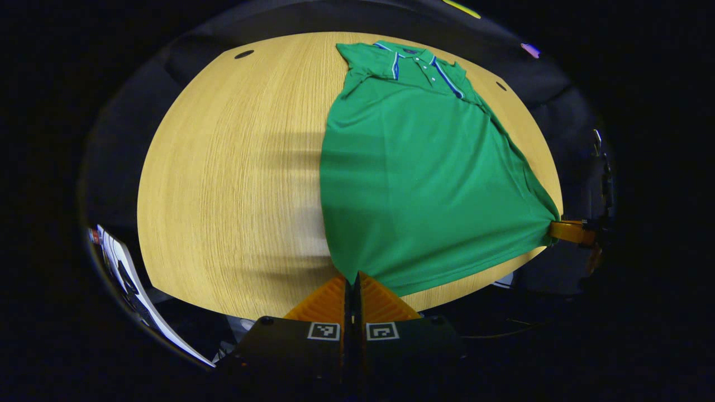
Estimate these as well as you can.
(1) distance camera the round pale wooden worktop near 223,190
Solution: About 171mm.
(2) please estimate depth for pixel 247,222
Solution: Estimated at 173mm.
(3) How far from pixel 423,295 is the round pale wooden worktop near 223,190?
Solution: About 298mm apart.
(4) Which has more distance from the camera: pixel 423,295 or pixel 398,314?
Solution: That would be pixel 423,295.
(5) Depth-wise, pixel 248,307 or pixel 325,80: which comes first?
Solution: Going with pixel 248,307.
